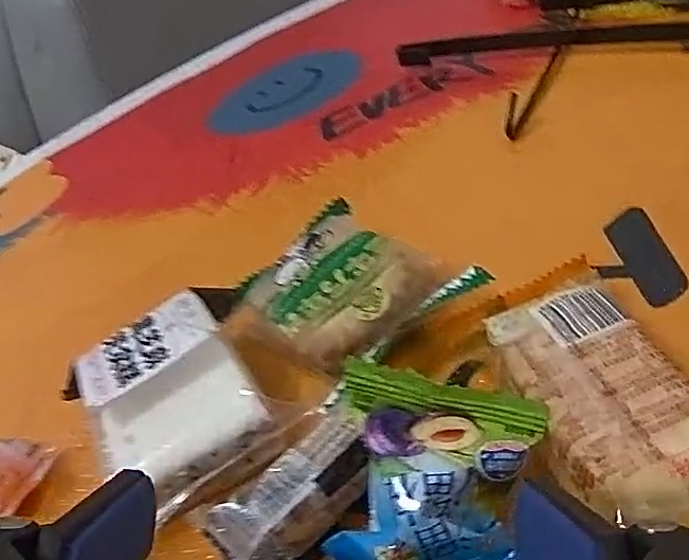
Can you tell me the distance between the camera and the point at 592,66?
35.7cm

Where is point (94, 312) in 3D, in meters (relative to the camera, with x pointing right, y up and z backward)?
(-0.109, -0.014, -0.336)

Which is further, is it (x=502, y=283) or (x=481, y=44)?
(x=481, y=44)

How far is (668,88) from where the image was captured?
0.323 metres

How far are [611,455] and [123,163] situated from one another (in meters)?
0.361

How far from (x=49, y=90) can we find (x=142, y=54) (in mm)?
1010

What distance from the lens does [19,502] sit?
0.241 metres

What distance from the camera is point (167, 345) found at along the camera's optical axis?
0.801ft

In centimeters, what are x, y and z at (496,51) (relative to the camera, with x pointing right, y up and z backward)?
(7.9, 11.8, -39.5)

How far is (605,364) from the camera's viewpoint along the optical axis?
18.7cm

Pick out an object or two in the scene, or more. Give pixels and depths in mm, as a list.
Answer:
- dark wrapped bar (292,508): 190 mm
- green-labelled pack (345,286): 251 mm
- blue snack pouch (430,508): 172 mm
- beige cracker pack (626,402): 175 mm
- white cake pack (176,397): 232 mm

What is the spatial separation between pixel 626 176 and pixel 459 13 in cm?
22.0

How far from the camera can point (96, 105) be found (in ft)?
3.077

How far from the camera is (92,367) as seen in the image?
0.817 feet

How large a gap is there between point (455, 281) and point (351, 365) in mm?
60

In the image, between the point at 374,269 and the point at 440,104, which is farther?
the point at 440,104

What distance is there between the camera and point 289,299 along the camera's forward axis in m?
0.257
